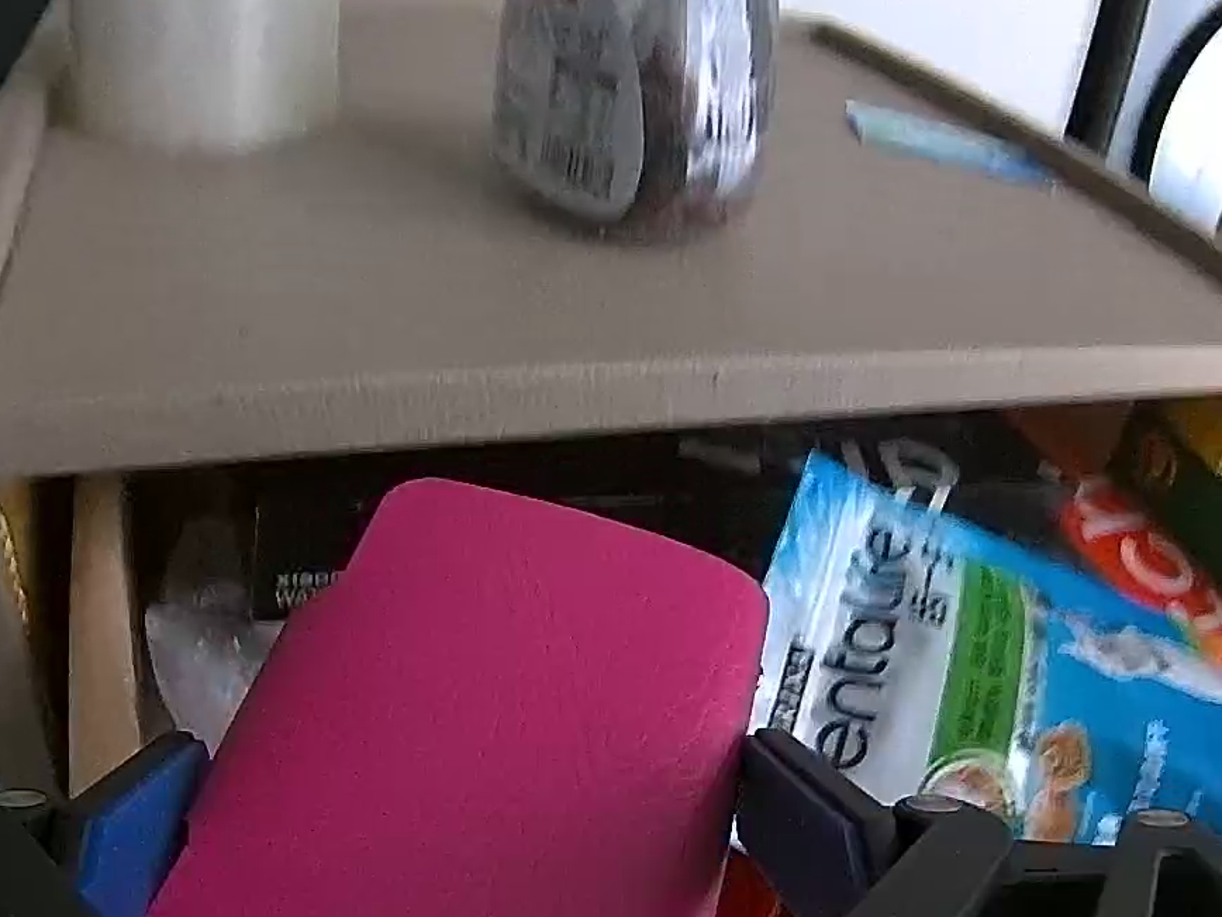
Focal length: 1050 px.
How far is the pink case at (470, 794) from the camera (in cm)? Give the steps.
True span ~ 6.4 cm
Edge pixels: (226, 742), (724, 849)
Span in the image = sqrt((724 - 226)**2 + (849 - 742)**2) = 509 px
Distance from the camera = focal length * true span / span in the image = 1050 * 6.4 / 509 = 13.2 cm
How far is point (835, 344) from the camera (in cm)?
23.7
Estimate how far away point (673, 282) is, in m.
0.253
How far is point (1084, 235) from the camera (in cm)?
34.0
